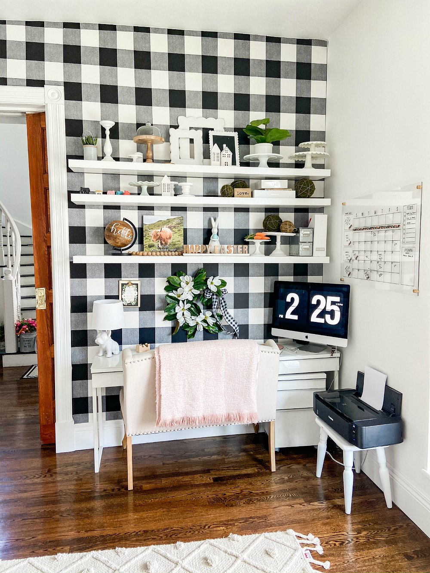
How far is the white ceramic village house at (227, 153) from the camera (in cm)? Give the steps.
Endpoints: (225, 144), (225, 166)
Real span ~ 14.8 cm
Span in pixels = 166 - 144 = 22 px
Focal length ~ 420 px
Depth = focal length * real span / span in pixels = 420 * 14.8 / 22 = 282.5 cm
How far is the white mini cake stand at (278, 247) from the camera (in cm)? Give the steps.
Endpoints: (265, 234), (295, 234)
Real span ~ 20.8 cm
Span in pixels = 295 - 265 = 30 px
Depth = focal length * real span / span in pixels = 420 * 20.8 / 30 = 291.2 cm
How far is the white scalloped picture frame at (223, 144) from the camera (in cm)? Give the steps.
Endpoints: (223, 131), (223, 165)
Real span ~ 24.0 cm
Span in pixels = 165 - 131 = 34 px
Depth = focal length * real span / span in pixels = 420 * 24.0 / 34 = 296.5 cm
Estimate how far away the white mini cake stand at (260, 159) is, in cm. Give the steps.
Endpoints: (243, 158), (283, 157)
Real span ~ 26.5 cm
Span in pixels = sqrt((283 - 243)**2 + (158 - 157)**2) = 40 px
Depth = focal length * real span / span in pixels = 420 * 26.5 / 40 = 278.2 cm
